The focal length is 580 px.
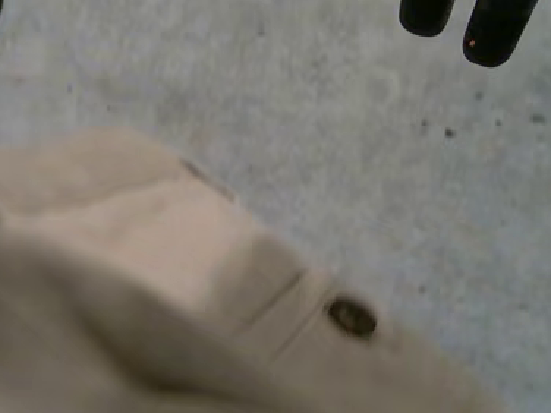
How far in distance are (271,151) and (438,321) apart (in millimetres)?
220

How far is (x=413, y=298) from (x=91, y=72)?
37.3 cm

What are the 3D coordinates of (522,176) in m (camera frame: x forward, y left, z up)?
(0.515, -0.216, 0.027)

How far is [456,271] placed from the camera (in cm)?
53.4

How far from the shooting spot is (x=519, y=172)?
51.4 cm

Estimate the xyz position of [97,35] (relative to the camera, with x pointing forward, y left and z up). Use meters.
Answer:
(0.542, 0.171, 0.164)

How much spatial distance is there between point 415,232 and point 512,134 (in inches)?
4.70

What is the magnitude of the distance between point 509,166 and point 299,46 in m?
0.213

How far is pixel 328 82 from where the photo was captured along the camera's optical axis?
52.3 centimetres

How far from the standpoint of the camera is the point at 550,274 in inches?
20.62

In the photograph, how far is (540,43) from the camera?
0.497m

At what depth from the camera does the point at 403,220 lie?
53.3cm

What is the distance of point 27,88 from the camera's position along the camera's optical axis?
0.558 metres

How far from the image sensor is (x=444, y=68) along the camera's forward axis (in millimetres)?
509

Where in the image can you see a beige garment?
(180,330)
